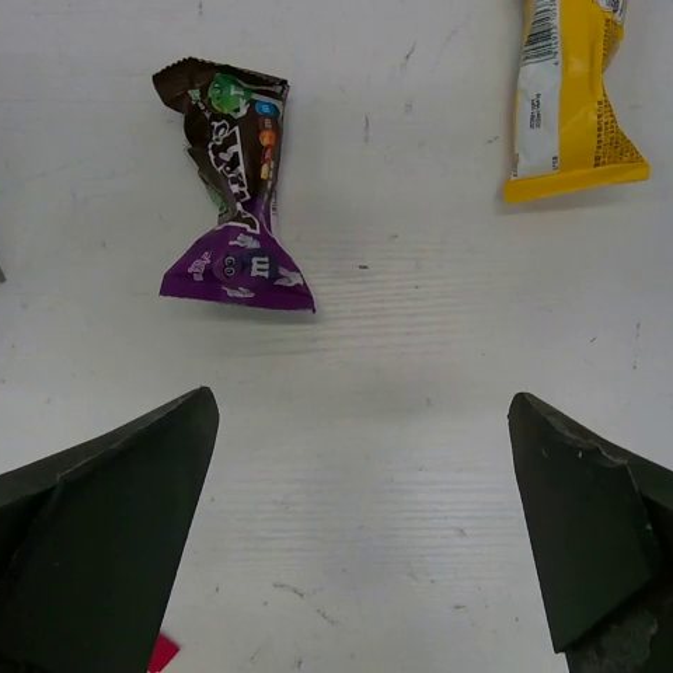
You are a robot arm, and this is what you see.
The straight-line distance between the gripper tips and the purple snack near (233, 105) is 6.6 inches.
